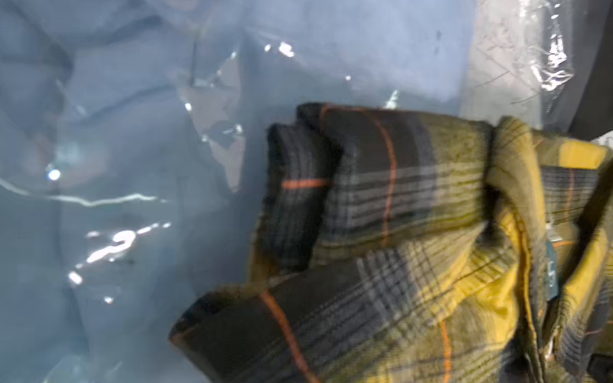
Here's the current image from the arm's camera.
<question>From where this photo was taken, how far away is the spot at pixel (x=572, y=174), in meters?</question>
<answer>Around 0.200m.</answer>
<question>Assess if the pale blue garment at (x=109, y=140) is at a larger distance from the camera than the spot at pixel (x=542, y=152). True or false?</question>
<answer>False.</answer>
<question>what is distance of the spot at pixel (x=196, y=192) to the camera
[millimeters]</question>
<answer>Around 133mm.</answer>
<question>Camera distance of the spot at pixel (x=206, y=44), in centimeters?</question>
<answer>Around 13.1cm.</answer>
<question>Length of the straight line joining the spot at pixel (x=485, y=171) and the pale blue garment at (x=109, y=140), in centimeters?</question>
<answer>Around 12.3cm.</answer>
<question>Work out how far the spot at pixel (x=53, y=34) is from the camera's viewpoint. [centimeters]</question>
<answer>Around 11.4cm.</answer>
